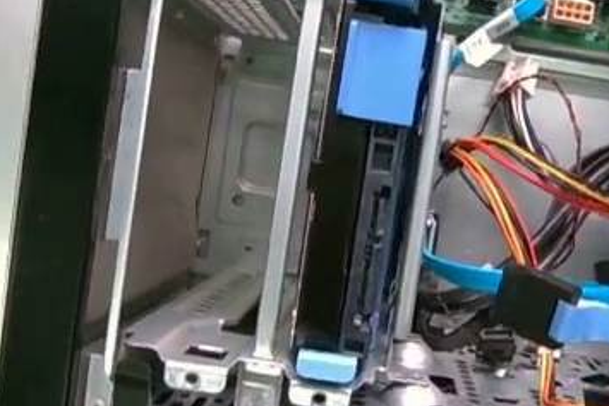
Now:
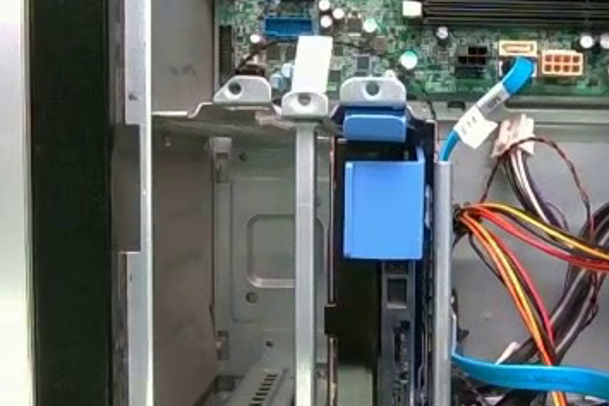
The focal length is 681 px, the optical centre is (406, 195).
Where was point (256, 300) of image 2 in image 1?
[241, 204]
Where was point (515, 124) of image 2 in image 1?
[520, 65]
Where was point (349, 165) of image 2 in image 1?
[354, 23]
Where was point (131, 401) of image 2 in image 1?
[110, 217]
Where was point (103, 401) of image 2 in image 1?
[84, 207]
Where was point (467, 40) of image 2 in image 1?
out of view
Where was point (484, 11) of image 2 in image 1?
out of view
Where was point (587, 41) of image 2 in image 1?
out of view
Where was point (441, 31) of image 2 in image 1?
out of view
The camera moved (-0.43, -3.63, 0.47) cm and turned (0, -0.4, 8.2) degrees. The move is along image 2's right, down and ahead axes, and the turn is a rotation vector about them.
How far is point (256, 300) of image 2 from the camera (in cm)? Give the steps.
Match in image 1: (241, 204)
Lens distortion: small
Corrected for the turn = (241, 204) rotated by (0, 0.4, -8.2) degrees = (249, 227)
Parallax in y = 227 − 300 = -73 px
Pixels from centre = 227 − 195 = 32 px
Depth = (focal length × move down − pixels from centre × move ahead) ÷ parallax = (681 × (-3.63) − 32 × 0.47) ÷ (-73) = (-2472.03 − 15.04) ÷ (-73) = -2487.07 ÷ (-73) = 34.1 cm
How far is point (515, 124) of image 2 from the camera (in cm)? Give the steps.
Match in image 1: (520, 65)
Lens distortion: small
Corrected for the turn = (520, 65) rotated by (0, 0.4, -8.2) degrees = (505, 50)
Parallax in y = 50 − 124 = -74 px
Pixels from centre = 50 − 195 = -145 px
Depth = (focal length × move down − pixels from centre × move ahead) ÷ parallax = (681 × (-3.63) − (-145) × 0.47) ÷ (-74) = (-2472.03 − (-68.15)) ÷ (-74) = -2403.88 ÷ (-74) = 32.5 cm
